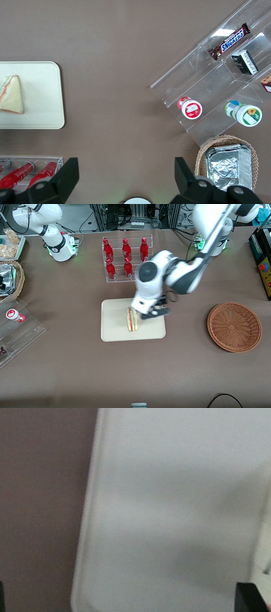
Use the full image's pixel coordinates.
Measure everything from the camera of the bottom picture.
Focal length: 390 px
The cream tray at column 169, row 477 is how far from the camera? The cream tray at column 169, row 477 lies at roughly 362 mm from the camera.
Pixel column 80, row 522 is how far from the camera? Pixel column 80, row 522 lies at roughly 389 mm from the camera.
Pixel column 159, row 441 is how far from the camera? Pixel column 159, row 441 lies at roughly 354 mm from the camera.
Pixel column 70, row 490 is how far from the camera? Pixel column 70, row 490 lies at roughly 381 mm from the camera.
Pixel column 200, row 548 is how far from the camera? Pixel column 200, row 548 lies at roughly 379 mm from the camera.
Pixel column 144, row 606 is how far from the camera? Pixel column 144, row 606 lies at roughly 404 mm from the camera.
